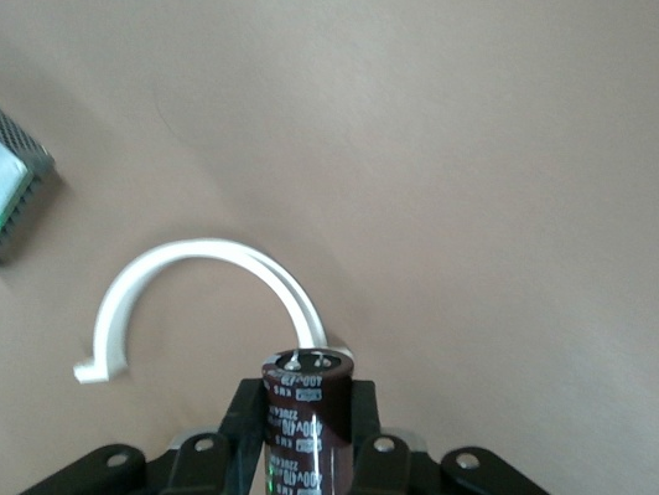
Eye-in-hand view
Q1. how far away is point (315, 206) from the camera in this shot
1) 0.325 m 2) 0.161 m
A1. 1)

Q2. Who's closer to the camera, point (17, 365) or point (312, 200)?
1) point (312, 200) 2) point (17, 365)
A2. 1)

Q3. Which of point (325, 478) and point (185, 37) is at the front, depth-wise?
1) point (325, 478) 2) point (185, 37)
A3. 1)

Q4. Depth to point (492, 113), please.
1) 0.297 m 2) 0.682 m 3) 0.450 m 4) 1.033 m
A4. 1)

Q5. Depth to point (343, 350), please.
1) 0.331 m 2) 0.187 m
A5. 1)

